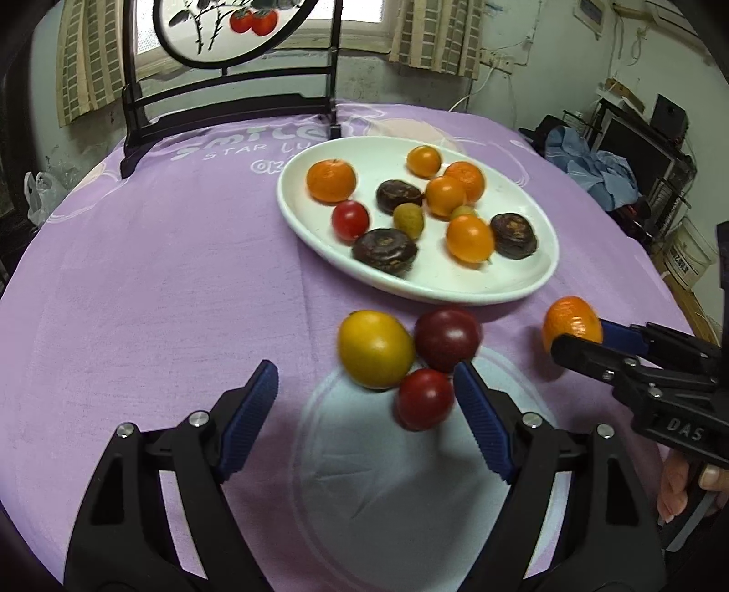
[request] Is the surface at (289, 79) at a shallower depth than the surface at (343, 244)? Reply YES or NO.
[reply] NO
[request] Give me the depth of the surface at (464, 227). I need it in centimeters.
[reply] 18.9
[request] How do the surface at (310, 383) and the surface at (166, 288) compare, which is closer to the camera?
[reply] surface at (310, 383)
